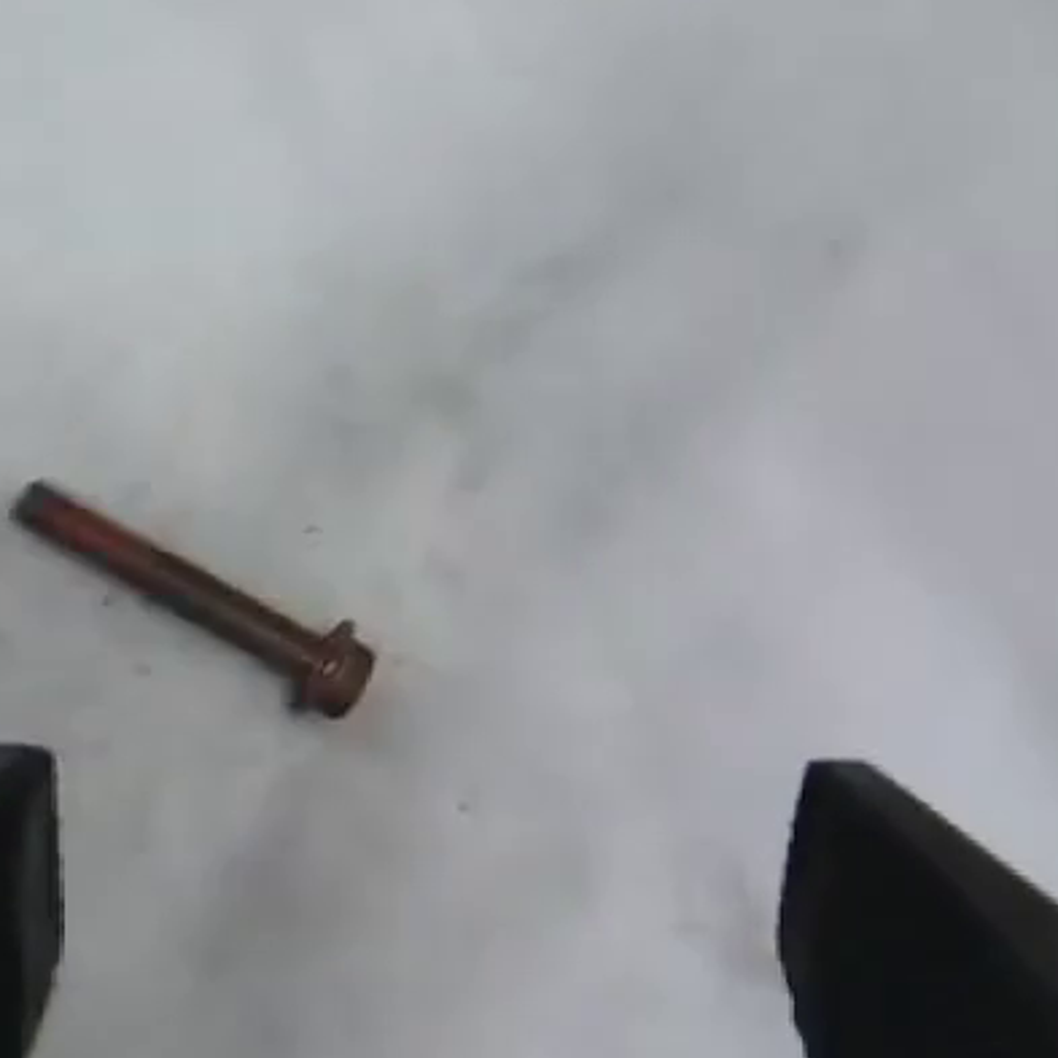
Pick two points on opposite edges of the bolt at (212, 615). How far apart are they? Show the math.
Real span ≈ 6.9 cm
Endpoints: (30, 532), (365, 686)
Span in pixels = √((365 - 30)² + (686 - 532)²) = 369 px
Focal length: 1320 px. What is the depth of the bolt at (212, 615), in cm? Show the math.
Depth = focal length × real span / span in pixels = 1320 × 6.9 / 369 = 24.7 cm
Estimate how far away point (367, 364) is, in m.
0.292
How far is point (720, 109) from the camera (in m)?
0.370
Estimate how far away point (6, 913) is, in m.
0.105
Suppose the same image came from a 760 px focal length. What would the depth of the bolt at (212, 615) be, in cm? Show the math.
Depth = focal length × real span / span in pixels = 760 × 6.9 / 369 = 14.2 cm
